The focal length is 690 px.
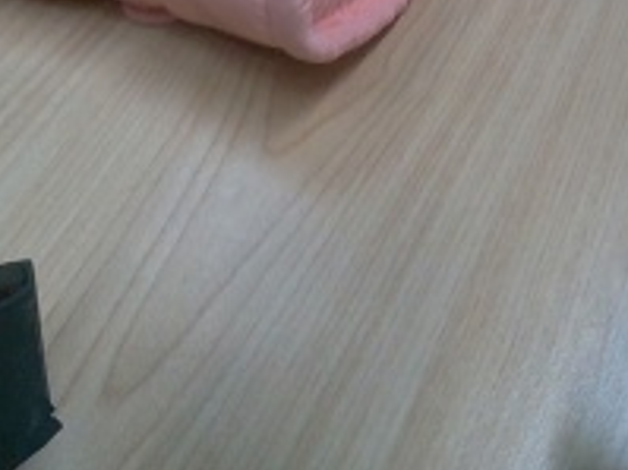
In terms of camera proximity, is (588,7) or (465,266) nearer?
(465,266)

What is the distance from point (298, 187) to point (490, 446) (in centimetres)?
6.2

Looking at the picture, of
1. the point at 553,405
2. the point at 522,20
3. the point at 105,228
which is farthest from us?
the point at 522,20

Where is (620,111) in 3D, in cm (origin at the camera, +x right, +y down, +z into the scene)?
(6.5, -2.6, 14.7)

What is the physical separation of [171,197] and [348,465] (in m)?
0.07

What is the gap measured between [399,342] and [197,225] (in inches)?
1.82

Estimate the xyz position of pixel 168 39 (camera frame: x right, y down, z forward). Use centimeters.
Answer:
(-3.5, -4.7, 16.7)

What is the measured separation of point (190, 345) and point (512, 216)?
0.216ft

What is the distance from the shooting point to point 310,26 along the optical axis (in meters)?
0.14

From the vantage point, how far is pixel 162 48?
165 millimetres

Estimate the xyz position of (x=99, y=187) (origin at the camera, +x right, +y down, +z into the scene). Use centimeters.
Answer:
(-4.4, -1.0, 14.2)

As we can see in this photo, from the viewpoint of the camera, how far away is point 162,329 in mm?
123

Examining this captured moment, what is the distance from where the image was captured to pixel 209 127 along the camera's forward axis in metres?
0.15

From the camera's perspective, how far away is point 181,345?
4.77 inches

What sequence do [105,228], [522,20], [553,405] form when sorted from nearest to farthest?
[553,405] → [105,228] → [522,20]

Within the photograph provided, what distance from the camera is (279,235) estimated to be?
0.438 feet

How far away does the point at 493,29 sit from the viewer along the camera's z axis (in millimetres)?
163

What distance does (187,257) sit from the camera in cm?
13.1

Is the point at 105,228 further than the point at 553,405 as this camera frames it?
Yes

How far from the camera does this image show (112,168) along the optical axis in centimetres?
14.5

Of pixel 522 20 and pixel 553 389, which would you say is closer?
pixel 553 389

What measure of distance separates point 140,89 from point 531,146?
0.286 ft
